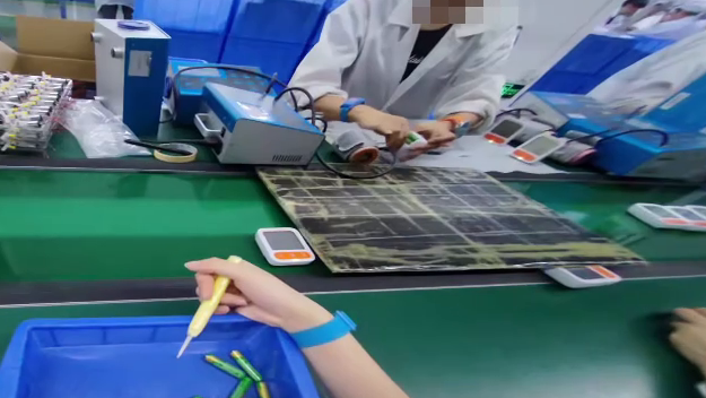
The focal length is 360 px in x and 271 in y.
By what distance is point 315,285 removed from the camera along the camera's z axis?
1.632 feet

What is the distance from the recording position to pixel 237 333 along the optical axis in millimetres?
360

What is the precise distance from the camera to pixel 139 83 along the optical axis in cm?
60.6

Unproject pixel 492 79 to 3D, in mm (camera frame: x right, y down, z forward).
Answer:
(284, -363, 1200)

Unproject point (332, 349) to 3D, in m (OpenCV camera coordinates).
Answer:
(-0.009, 0.170, 0.319)

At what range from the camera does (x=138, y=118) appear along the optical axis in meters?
0.643

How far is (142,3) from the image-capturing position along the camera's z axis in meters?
1.927

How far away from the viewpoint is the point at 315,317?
322 millimetres

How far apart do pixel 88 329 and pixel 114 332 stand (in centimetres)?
3.6

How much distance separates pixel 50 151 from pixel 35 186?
0.394 ft

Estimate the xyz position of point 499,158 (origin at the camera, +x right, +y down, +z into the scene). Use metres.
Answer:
(0.323, -0.118, 1.224)

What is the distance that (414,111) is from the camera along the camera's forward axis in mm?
1297

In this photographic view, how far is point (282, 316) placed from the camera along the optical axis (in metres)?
0.315

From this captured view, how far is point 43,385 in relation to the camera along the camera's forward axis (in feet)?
0.709

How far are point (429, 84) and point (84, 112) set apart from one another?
0.916m
